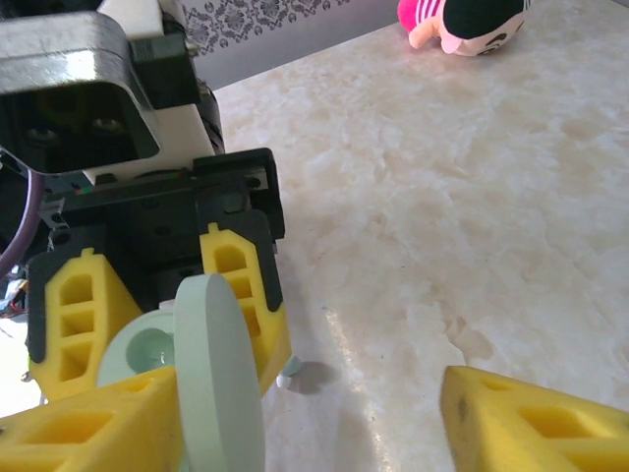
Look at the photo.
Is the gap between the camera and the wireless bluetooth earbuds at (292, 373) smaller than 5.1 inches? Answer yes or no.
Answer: No
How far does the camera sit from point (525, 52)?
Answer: About 20.2 inches.
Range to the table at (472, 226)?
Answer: About 14.6 inches from the camera.
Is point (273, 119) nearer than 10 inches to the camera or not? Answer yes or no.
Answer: No
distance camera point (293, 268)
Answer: 15.2 inches, roughly.
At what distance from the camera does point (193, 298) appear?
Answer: Point (193, 298) sits about 3.8 inches away.
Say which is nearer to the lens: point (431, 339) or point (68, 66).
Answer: Going with point (68, 66).
